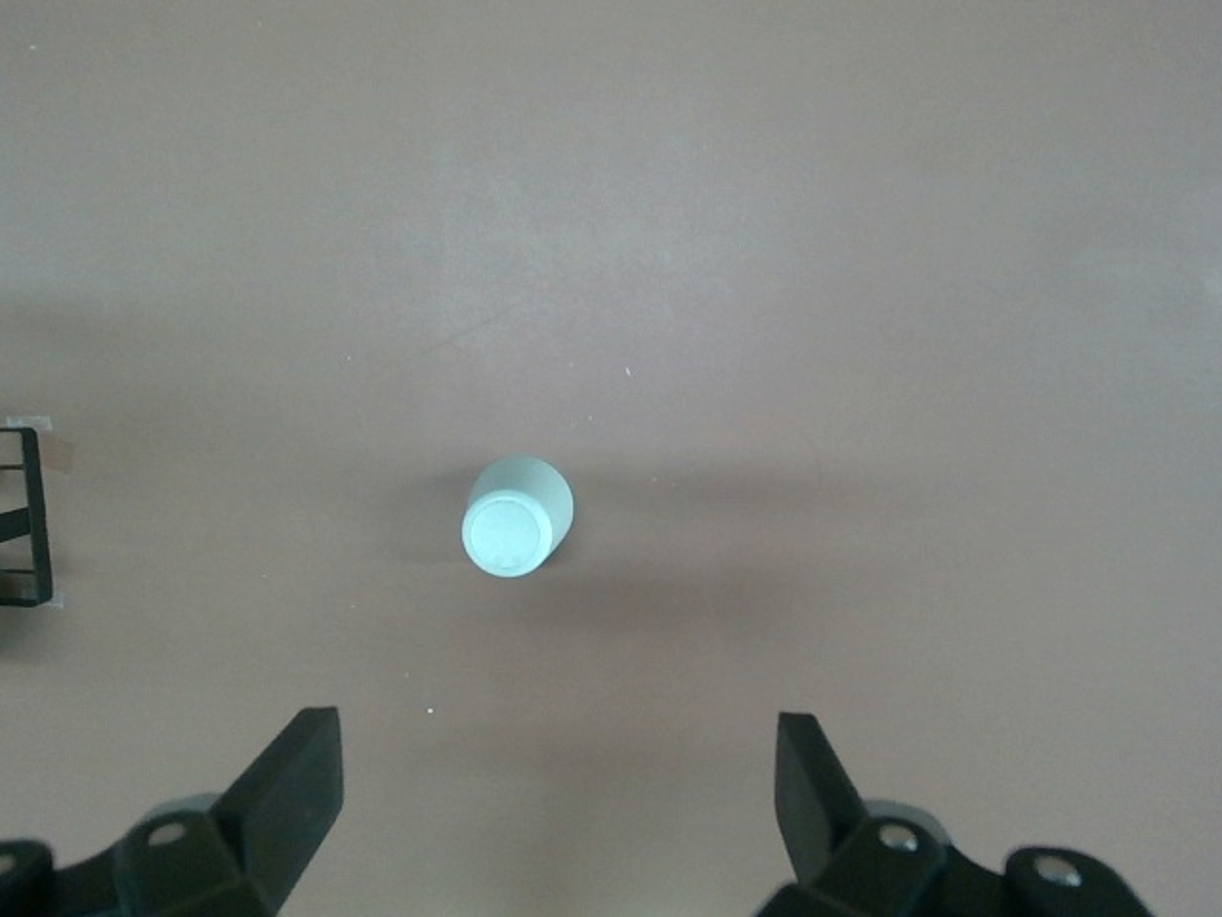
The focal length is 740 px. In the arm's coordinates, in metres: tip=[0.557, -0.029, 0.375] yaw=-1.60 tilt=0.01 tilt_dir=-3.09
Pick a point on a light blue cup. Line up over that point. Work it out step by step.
Light blue cup: pixel (520, 507)
Going straight down, the gripper lands at: (595, 480)
Error right in the picture ≈ -0.045 m
Error up in the picture ≈ -0.003 m
Picture right, in the arm's axes = (cos(yaw), sin(yaw)) = (cos(-1.60), sin(-1.60)) = (-0.029, -1.000)
Picture up, in the arm's axes = (-sin(yaw), cos(yaw)) = (1.000, -0.029)
Move = error right × picture right + error up × picture up = -0.045 × (-0.029, -1.000) + (-0.003) × (1.000, -0.029) = (-0.002, 0.045) m
New position = tip + move = (0.557, -0.029) + (-0.002, 0.045) = (0.555, 0.016) m
Distance to move = √((-0.002)² + 0.045²) = 0.045 m
Lined up already (within 0.02 m)? 0.045 ≥ 0.02, so no
